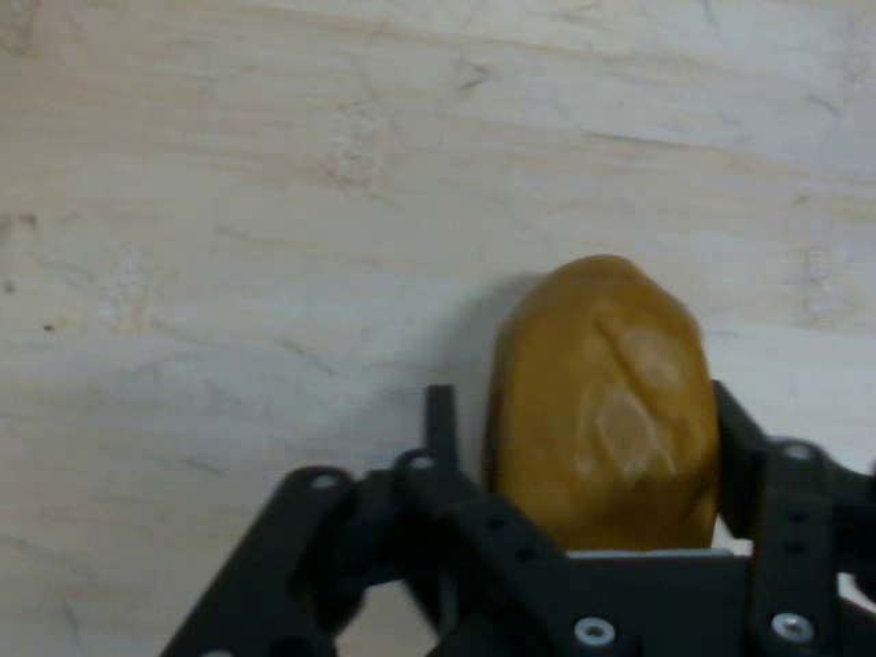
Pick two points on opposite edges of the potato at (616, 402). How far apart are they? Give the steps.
True span ≈ 4.6 cm
Opposite edges: (489, 402), (715, 402)
Apparent span = 715 - 489 = 226 px
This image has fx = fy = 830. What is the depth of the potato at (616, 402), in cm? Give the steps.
Depth = focal length × true span / apparent span = 830 × 4.6 / 226 = 16.9 cm
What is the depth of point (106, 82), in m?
0.210
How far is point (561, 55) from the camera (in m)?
0.221
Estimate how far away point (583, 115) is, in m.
0.218
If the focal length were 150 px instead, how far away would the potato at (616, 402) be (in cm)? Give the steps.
Depth = focal length × true span / apparent span = 150 × 4.6 / 226 = 3.1 cm
